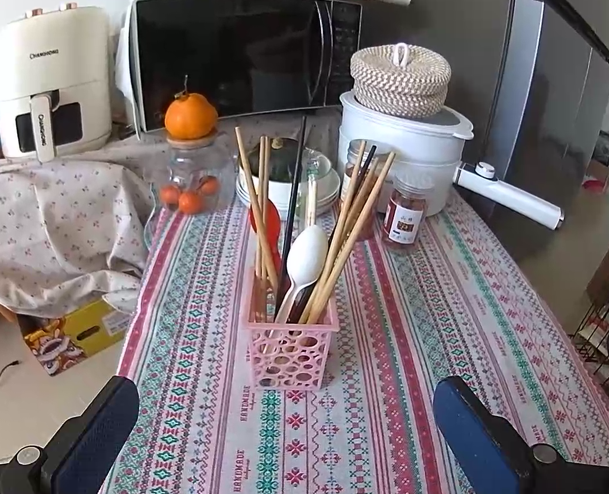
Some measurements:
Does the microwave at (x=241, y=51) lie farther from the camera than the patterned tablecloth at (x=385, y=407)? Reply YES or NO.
YES

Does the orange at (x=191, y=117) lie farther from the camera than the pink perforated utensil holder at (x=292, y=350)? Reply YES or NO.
YES

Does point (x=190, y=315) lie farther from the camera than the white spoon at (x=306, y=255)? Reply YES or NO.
YES

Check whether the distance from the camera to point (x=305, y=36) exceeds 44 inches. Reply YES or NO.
NO

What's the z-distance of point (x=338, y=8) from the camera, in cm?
59.0

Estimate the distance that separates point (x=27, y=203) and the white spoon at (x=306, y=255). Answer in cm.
52.6

